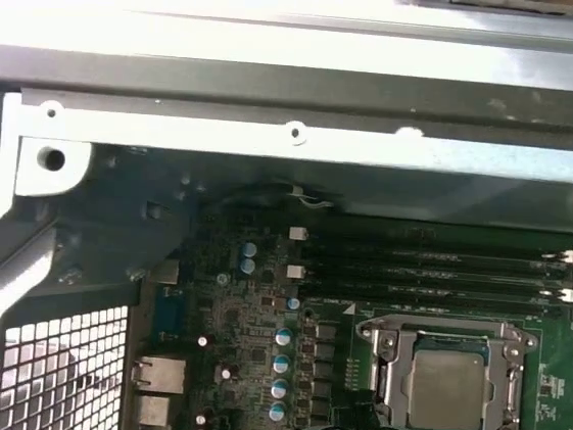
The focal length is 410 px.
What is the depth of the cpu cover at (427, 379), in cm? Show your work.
True size ≈ 8.4 cm
Opposite edges: (370, 375), (522, 388)
Size in pixels = sqrt((522 - 370)^2 + (388 - 375)^2) = 153 px
Distance from the camera = focal length * true size / size in pixels = 410 * 8.4 / 153 = 22.5 cm
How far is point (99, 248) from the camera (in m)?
0.125
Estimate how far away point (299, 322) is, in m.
0.228
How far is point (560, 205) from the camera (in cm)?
16.1
